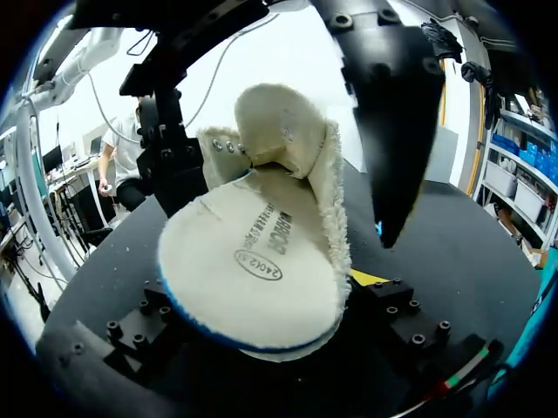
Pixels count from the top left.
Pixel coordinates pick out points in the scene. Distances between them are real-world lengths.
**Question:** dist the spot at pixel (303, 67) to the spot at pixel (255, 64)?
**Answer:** 33.3 cm

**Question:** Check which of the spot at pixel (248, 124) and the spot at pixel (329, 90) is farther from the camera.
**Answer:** the spot at pixel (329, 90)

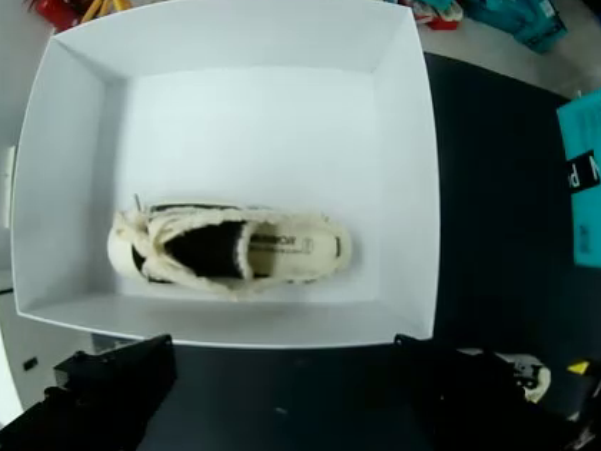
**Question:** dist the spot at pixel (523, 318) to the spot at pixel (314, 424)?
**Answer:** 35.4 cm

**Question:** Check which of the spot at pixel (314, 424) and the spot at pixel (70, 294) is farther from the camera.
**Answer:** the spot at pixel (314, 424)

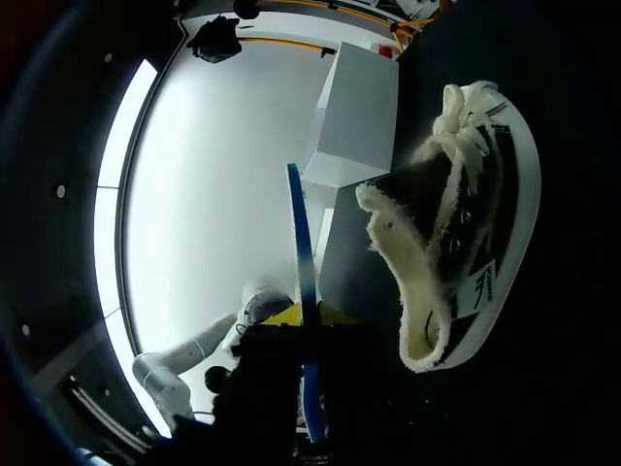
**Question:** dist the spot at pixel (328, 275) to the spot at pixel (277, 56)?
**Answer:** 189.9 cm

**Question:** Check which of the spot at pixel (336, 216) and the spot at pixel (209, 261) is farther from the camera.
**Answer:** the spot at pixel (209, 261)

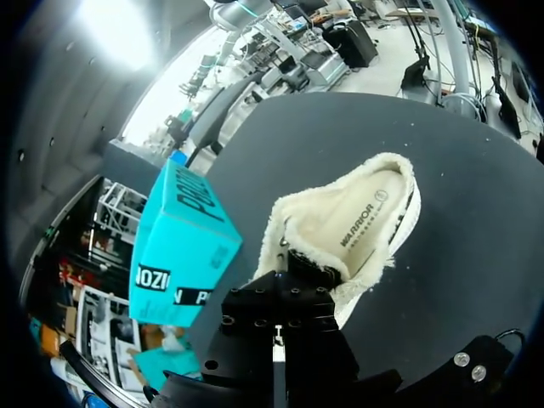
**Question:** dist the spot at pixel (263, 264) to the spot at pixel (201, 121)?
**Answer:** 188.5 cm

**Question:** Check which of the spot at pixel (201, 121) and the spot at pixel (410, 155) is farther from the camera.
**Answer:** the spot at pixel (201, 121)

